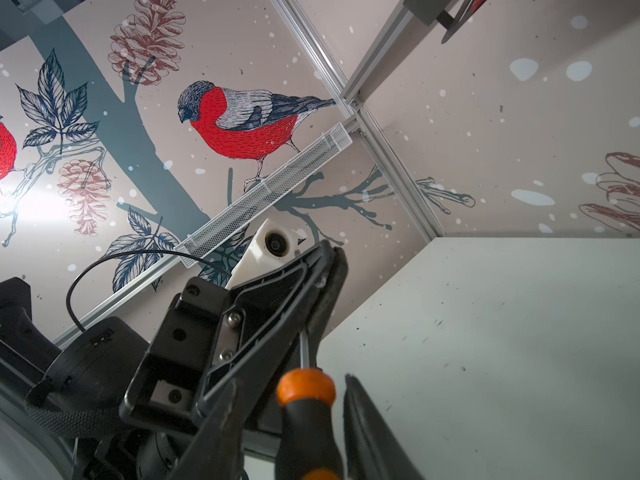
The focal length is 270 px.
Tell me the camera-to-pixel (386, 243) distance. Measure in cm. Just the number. 76.3
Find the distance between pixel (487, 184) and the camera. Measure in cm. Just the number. 56.3
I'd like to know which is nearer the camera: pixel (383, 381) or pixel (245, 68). pixel (383, 381)
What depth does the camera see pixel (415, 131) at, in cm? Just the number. 63.2
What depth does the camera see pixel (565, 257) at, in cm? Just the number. 41.8
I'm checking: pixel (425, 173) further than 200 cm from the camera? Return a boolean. false
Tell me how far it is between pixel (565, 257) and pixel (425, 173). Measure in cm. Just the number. 33.3
